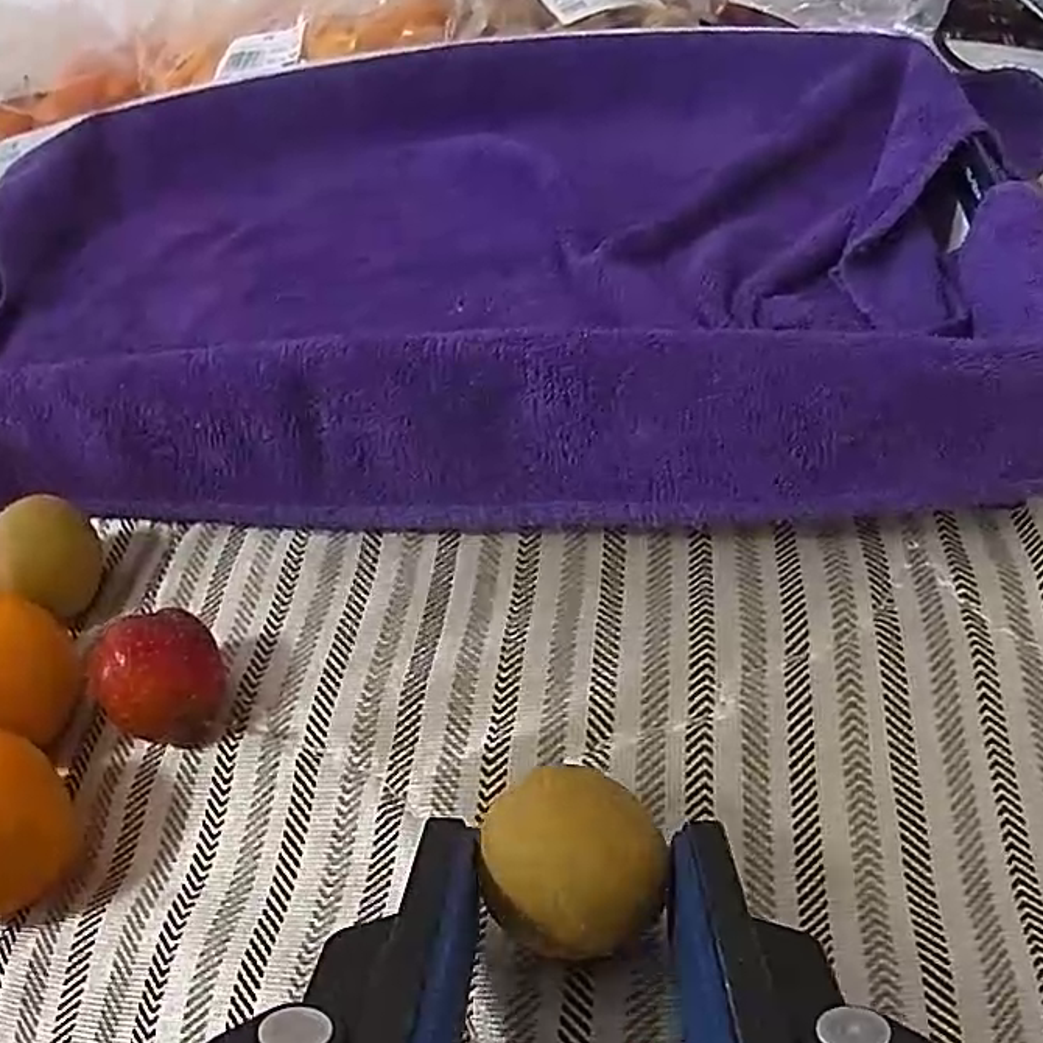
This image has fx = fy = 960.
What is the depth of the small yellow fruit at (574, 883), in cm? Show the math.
True size ≈ 2.4 cm
Edge pixels: (574, 765), (574, 961)
Size in pixels = 961 − 765 = 196 px
Distance from the camera = focal length × true size / size in pixels = 960 × 2.4 / 196 = 11.8 cm
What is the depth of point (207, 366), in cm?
17.1
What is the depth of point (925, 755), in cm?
13.9
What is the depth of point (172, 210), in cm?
31.4
